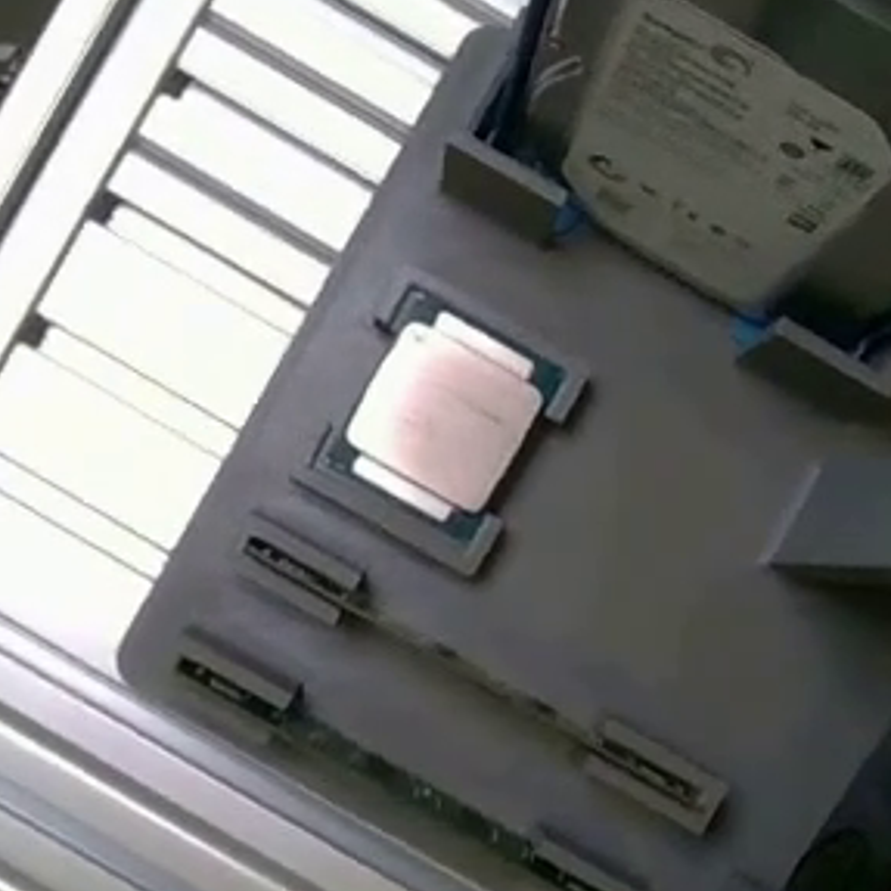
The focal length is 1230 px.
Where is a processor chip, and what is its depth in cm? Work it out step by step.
Location: (448, 414)
Edges: (400, 499), (490, 335)
Apparent size = sqrt((490 - 400)**2 + (499 - 335)**2) = 187 px
True size ~ 4.9 cm
Depth = focal length * true size / apparent size = 1230 * 4.9 / 187 = 32.2 cm
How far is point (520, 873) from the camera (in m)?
0.34
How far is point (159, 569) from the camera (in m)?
0.35
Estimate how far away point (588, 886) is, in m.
0.32
